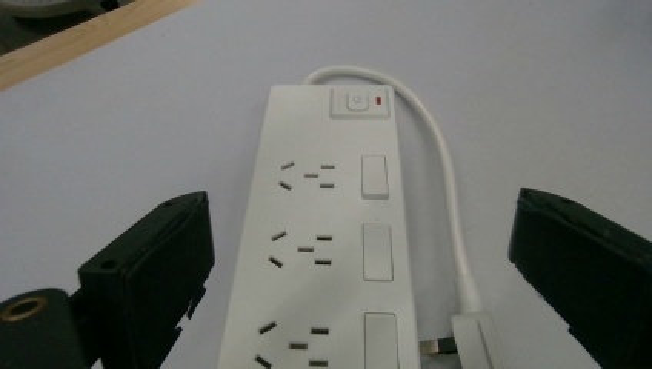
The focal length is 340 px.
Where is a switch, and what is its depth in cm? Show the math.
Pixel: (374, 165)
Endpoints: (362, 177), (386, 177)
Size in pixels = 386 - 362 = 24 px
True size ≈ 1.4 cm
Distance = focal length × true size / size in pixels = 340 × 1.4 / 24 = 19.8 cm
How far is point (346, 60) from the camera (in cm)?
28.1
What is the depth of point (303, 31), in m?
0.305
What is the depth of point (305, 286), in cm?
15.8
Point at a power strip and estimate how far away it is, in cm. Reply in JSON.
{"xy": [322, 303], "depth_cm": 15.3}
